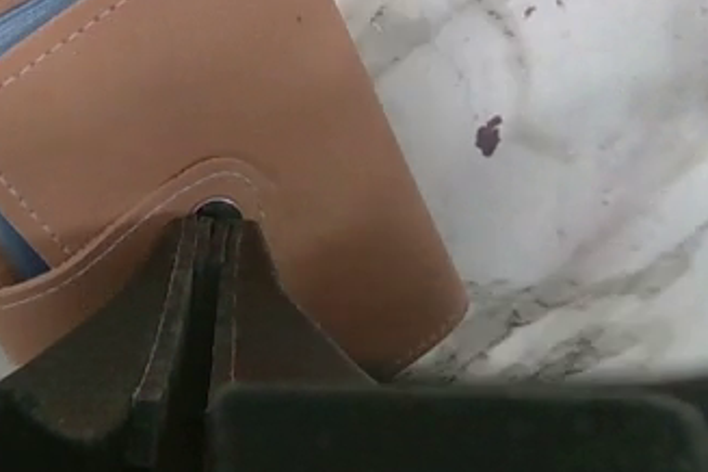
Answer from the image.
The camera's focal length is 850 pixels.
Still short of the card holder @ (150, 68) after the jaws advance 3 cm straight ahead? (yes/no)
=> No.
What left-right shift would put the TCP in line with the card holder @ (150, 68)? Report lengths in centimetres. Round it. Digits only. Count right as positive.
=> -1
